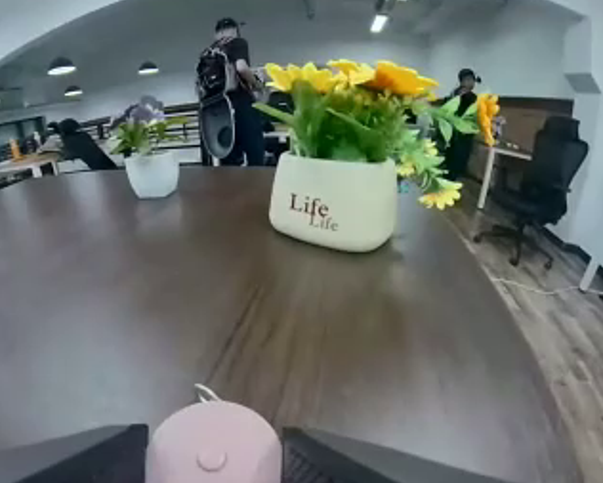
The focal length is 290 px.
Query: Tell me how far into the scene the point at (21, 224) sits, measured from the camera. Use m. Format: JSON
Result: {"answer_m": 0.319}
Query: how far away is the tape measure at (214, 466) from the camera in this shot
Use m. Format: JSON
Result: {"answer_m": 0.073}
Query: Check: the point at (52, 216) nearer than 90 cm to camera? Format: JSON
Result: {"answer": true}
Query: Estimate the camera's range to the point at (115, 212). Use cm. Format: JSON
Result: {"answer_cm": 35.4}
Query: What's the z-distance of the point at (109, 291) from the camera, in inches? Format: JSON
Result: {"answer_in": 7.1}
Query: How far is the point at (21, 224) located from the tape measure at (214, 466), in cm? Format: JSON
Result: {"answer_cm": 49.4}
